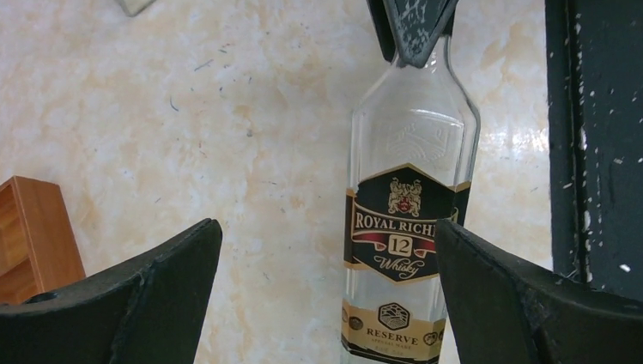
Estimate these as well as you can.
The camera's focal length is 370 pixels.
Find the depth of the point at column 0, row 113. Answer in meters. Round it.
0.48 m
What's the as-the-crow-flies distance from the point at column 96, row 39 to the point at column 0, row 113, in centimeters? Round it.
17 cm
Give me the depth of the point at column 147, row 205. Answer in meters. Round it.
0.39 m
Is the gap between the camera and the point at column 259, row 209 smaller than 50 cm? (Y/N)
Y
